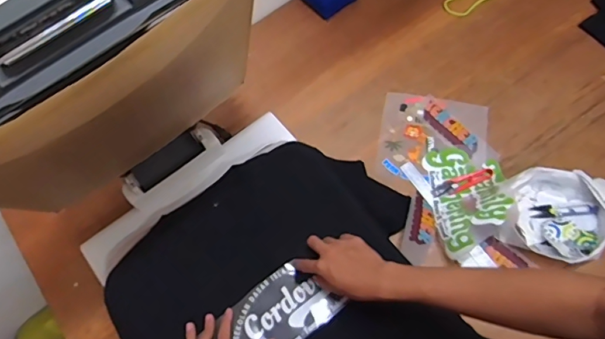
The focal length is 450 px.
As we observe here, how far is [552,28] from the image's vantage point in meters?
1.012

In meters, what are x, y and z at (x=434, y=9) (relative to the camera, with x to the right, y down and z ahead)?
(0.300, -0.363, 1.031)

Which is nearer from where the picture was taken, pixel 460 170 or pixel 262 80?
pixel 460 170

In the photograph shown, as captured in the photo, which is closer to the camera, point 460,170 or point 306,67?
point 460,170

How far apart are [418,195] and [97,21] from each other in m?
0.640

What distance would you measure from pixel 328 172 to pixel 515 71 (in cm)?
49.1

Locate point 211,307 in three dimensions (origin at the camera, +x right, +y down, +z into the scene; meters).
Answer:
(-0.142, 0.216, 0.702)

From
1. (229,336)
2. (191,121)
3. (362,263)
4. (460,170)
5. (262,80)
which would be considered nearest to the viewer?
(362,263)

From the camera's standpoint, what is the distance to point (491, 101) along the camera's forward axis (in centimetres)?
93.7

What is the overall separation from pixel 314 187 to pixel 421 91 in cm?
34.7

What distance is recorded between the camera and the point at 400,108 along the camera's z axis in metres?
0.943

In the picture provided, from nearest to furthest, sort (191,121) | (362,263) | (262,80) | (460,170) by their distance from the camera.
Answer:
(362,263) < (191,121) < (460,170) < (262,80)

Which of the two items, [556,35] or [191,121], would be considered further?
[556,35]

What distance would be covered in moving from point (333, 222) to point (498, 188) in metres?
0.320

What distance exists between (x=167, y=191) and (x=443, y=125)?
1.821ft

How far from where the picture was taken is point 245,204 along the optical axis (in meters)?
0.768

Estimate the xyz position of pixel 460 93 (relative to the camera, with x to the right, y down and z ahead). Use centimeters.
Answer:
(33.4, -16.2, 95.7)

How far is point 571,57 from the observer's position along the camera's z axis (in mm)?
983

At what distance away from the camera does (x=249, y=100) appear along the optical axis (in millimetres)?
983

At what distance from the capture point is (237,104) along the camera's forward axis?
98.9cm

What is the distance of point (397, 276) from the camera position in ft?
1.906

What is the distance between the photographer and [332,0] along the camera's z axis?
103.0 cm

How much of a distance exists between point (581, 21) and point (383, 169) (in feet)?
1.951
